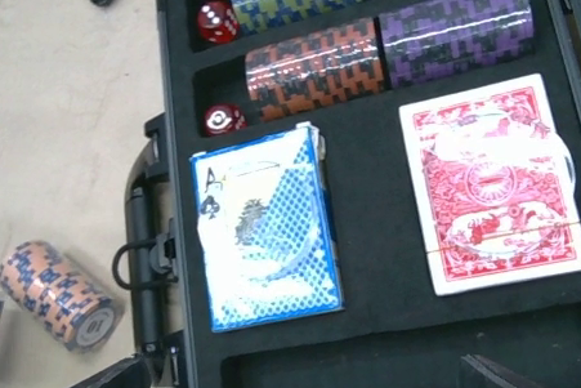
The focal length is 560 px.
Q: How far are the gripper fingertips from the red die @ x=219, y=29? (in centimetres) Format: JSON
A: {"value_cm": 23.6}
